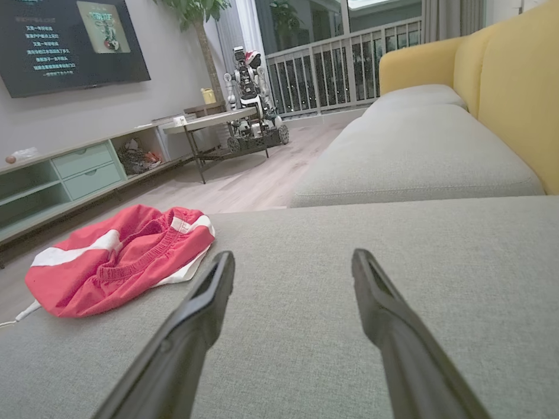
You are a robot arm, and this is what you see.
How far is the garment at <116, 258> from me, looking through this camera, in cm? Answer: About 43.1cm
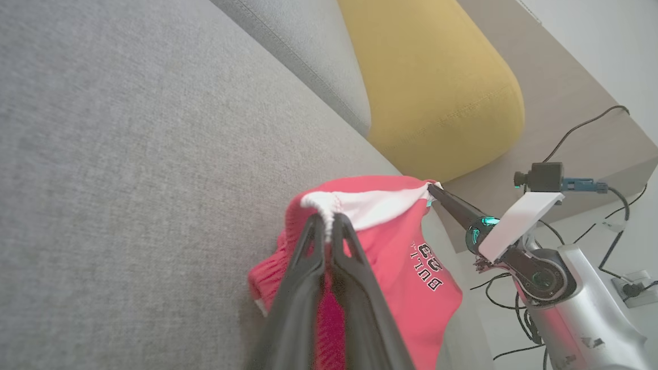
How far is the yellow cushion at <434, 78> from me, looking through this camera, in cm? Answer: About 72.5cm
